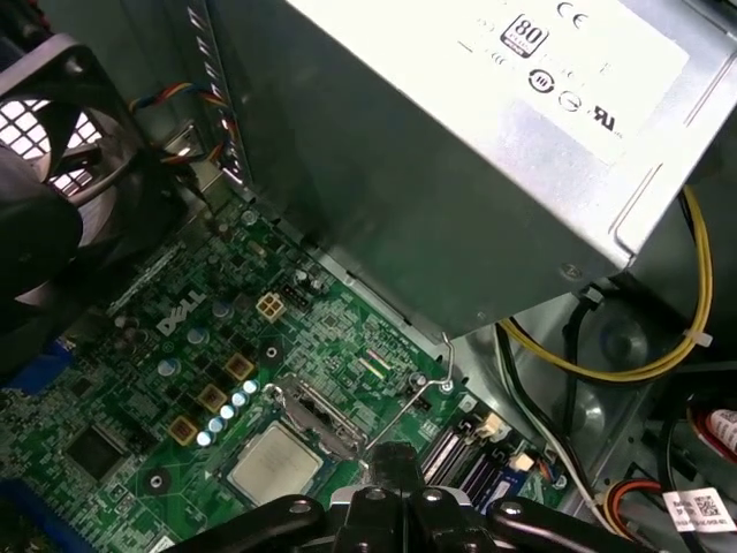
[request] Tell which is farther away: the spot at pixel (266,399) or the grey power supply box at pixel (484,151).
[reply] the spot at pixel (266,399)
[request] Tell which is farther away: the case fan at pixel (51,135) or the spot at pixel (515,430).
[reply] the spot at pixel (515,430)
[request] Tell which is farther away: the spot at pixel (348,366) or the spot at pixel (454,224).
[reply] the spot at pixel (348,366)
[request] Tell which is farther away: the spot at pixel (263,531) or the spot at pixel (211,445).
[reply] the spot at pixel (211,445)
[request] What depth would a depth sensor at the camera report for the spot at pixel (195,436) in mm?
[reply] 204 mm
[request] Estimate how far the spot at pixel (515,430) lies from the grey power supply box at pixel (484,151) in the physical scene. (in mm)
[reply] 155 mm
